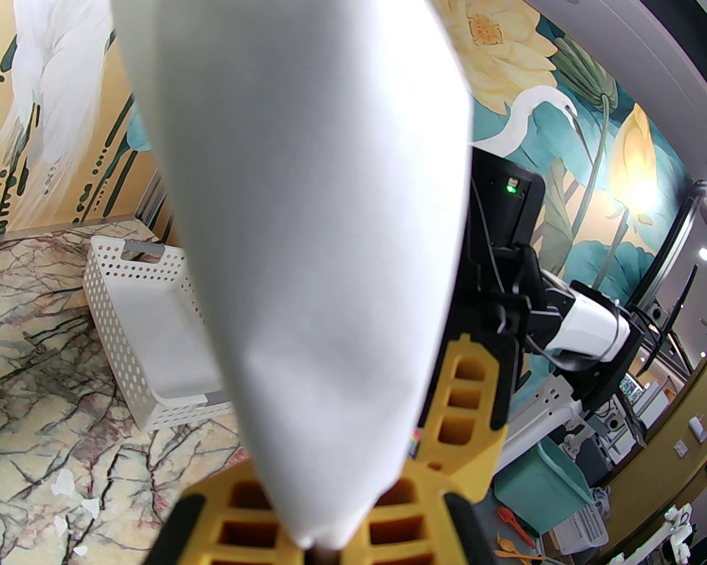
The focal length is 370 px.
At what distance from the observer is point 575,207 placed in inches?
23.56

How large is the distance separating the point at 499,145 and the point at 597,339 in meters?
0.450

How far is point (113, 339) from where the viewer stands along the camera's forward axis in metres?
0.395

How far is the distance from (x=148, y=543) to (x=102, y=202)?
0.639 m

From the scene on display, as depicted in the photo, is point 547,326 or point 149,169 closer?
point 547,326

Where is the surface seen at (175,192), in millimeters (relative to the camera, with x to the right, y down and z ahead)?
(-17, -9, 40)

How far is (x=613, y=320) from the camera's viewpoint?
30.4cm

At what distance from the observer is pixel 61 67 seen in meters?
0.350

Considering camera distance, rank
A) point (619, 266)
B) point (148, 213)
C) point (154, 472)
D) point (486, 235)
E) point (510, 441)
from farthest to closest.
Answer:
point (148, 213), point (619, 266), point (510, 441), point (154, 472), point (486, 235)

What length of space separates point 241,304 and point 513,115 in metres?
0.747

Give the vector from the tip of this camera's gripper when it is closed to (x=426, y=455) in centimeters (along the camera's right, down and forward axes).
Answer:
(3.5, 0.8, 0.2)

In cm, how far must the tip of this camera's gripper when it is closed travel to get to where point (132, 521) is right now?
32.2

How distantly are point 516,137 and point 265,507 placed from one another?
73.8 cm

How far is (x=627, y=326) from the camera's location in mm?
312

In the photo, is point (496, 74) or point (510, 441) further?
point (496, 74)

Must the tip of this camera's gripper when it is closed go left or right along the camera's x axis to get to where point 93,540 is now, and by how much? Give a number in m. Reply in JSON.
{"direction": "left", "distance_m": 0.207}

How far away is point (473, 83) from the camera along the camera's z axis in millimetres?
607

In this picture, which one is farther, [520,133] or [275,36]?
[520,133]

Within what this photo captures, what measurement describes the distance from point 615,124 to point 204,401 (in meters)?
0.903

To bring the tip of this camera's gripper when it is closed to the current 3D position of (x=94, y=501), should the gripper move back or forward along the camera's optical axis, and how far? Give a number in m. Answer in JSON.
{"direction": "forward", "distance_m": 0.157}

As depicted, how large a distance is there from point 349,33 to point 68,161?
2.150 ft

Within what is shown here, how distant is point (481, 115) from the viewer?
24.26 inches

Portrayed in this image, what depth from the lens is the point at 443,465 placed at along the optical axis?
3.55 inches

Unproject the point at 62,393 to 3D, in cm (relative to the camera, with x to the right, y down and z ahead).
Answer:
(-29.8, 14.0, 32.2)

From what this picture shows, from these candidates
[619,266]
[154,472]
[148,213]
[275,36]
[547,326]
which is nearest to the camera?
[275,36]

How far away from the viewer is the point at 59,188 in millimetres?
513

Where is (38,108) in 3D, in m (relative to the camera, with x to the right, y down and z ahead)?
(-0.411, -0.236, 0.363)
